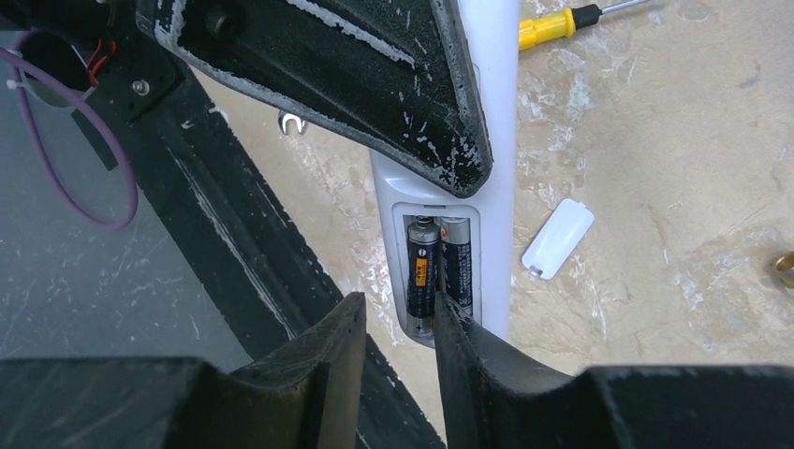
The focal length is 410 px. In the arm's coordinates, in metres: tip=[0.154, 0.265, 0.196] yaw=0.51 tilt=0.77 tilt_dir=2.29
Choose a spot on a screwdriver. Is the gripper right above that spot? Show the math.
Screwdriver: at (558, 25)
Going straight down, the gripper lands at: (399, 301)
Offset right in the image ≈ 0.078 m
Offset up in the image ≈ 0.157 m
Image right, in the arm's axes = (cos(yaw), sin(yaw)) = (cos(0.51), sin(0.51)) = (0.873, 0.488)
Image up, in the arm's axes = (-sin(yaw), cos(yaw)) = (-0.488, 0.873)
Move = offset right · image right + offset up · image up = 0.078 · (0.873, 0.488) + 0.157 · (-0.488, 0.873) = (-0.009, 0.175) m
New position = tip + move = (0.154, 0.265) + (-0.009, 0.175) = (0.145, 0.440) m
Distance to move = √((-0.009)² + 0.175²) = 0.175 m
Lined up (within 0.02 m)? 0.175 ≥ 0.02, so no
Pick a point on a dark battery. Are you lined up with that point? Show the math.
Dark battery: at (422, 229)
Going straight down, the gripper lands at: (399, 301)
Offset right in the image ≈ 0.011 m
Offset up in the image ≈ 0.027 m
Image right, in the arm's axes = (cos(yaw), sin(yaw)) = (cos(0.51), sin(0.51)) = (0.873, 0.488)
Image up, in the arm's axes = (-sin(yaw), cos(yaw)) = (-0.488, 0.873)
Move = offset right · image right + offset up · image up = 0.011 · (0.873, 0.488) + 0.027 · (-0.488, 0.873) = (-0.004, 0.029) m
New position = tip + move = (0.154, 0.265) + (-0.004, 0.029) = (0.150, 0.294) m
Distance to move = √((-0.004)² + 0.029²) = 0.029 m
Lined up (within 0.02 m)? 0.029 ≥ 0.02, so no
